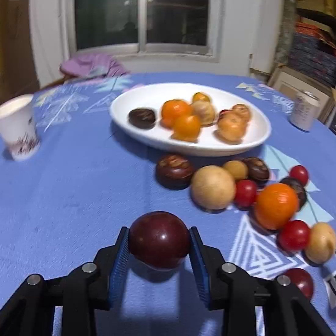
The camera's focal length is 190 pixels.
measured distance the paper cup at (16, 127) to the dark red plum at (159, 240): 246 mm.
lens-to-drink can at (303, 110) distance: 303 mm.
width of the dark red plum at (159, 240): 37 mm.
farther target (the purple cloth at (94, 64), the dark red plum at (159, 240)): The purple cloth.
